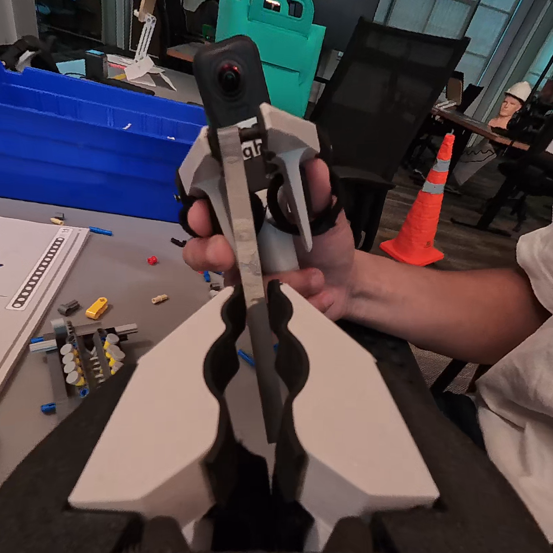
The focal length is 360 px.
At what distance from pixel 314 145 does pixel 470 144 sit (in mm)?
4960

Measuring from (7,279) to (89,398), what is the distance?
298mm

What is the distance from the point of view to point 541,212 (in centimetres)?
416.8

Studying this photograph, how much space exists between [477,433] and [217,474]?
0.37 m

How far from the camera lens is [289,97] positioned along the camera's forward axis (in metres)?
1.29

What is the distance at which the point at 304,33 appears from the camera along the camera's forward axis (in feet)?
3.96

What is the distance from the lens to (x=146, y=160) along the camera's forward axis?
42.9cm

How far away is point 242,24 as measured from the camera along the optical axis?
1.16 metres

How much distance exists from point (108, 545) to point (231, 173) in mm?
116

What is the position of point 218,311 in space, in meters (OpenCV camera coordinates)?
(-0.019, 0.012, 0.116)

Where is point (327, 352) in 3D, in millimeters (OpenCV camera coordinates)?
(13, 22, 98)

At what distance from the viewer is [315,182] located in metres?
0.20

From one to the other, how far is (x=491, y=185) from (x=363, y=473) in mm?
5498

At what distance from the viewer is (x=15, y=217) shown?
0.40m

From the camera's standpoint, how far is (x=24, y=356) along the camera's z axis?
0.819ft

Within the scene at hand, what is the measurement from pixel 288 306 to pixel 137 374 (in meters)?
0.05

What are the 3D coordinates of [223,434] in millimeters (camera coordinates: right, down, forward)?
(-11, 34, 72)

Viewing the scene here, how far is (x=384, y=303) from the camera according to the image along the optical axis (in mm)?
333

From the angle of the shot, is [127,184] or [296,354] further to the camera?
[127,184]
